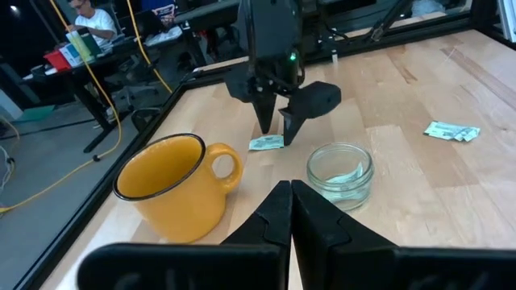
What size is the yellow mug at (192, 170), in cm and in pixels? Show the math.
Actual size ~ 12.2 cm
Opposite edges: (146, 220), (218, 143)
Size in pixels = sqrt((218 - 146)**2 + (220 - 143)**2) = 105 px
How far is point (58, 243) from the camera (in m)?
0.367
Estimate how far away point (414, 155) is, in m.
0.343
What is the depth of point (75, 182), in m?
2.280
